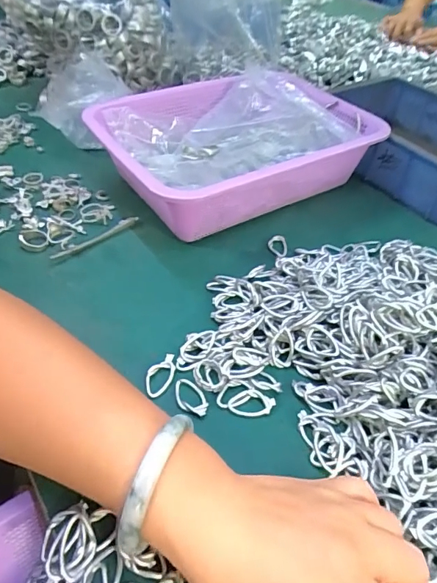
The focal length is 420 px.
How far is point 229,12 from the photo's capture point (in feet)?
2.21

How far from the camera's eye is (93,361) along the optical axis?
242mm

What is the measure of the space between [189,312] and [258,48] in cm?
47.3

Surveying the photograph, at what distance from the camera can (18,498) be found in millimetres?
301

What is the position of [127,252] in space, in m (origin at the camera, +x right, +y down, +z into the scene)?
(-0.092, -0.039, 0.429)

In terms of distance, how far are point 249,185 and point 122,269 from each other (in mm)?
147

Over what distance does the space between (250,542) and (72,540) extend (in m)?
0.12

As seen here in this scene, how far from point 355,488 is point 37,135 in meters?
0.57

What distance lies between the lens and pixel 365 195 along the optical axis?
20.41 inches

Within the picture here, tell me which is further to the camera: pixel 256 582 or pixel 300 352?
pixel 300 352

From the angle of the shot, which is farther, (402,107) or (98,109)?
(402,107)

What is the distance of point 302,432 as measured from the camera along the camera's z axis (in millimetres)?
302

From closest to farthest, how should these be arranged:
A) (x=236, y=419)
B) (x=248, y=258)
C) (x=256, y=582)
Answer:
1. (x=256, y=582)
2. (x=236, y=419)
3. (x=248, y=258)

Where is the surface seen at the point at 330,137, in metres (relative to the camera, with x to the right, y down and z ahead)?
(0.134, -0.184, 0.499)

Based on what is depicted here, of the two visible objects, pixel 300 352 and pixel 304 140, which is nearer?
pixel 300 352

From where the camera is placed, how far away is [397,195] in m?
0.51

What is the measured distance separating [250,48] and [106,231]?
1.306ft

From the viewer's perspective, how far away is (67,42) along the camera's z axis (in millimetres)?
546

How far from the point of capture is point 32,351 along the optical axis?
236mm

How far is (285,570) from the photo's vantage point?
18.5 centimetres

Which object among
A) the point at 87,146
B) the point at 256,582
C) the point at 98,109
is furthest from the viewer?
the point at 87,146

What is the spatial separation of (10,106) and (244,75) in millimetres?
362

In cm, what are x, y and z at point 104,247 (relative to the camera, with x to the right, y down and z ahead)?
(-11.5, -4.5, 43.1)
